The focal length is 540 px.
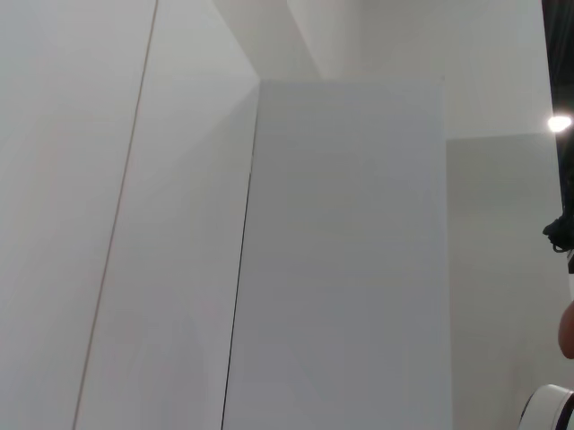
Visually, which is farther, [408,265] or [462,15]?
[462,15]

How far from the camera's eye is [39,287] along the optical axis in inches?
22.74

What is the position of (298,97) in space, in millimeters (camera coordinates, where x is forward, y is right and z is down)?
(1195, 37, -265)

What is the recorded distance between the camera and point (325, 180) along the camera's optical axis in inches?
43.74

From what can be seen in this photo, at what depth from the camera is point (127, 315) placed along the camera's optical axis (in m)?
0.724

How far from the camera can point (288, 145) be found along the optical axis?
115.7 cm

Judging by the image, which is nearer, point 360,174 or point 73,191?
point 73,191

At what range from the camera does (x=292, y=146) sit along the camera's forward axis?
3.787ft

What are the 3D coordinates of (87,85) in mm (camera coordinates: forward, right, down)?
(666, -234, -161)

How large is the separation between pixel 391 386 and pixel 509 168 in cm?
138.0

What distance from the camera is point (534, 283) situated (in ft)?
6.213

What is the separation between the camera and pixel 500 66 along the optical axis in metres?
2.225

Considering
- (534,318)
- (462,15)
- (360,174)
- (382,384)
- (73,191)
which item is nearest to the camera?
(73,191)

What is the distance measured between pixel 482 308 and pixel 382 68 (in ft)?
3.735

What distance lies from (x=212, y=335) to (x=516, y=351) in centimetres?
129.1

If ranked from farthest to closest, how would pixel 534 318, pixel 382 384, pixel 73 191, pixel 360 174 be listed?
pixel 534 318
pixel 360 174
pixel 382 384
pixel 73 191

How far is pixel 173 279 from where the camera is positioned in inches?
33.09

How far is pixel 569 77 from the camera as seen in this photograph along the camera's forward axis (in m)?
4.868

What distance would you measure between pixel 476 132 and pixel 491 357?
868mm

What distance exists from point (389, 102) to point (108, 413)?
2.627ft

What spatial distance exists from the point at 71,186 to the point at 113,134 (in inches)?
4.30

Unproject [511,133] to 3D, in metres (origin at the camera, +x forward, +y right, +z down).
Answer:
(2.107, 0.881, -0.326)

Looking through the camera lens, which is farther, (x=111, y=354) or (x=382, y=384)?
(x=382, y=384)
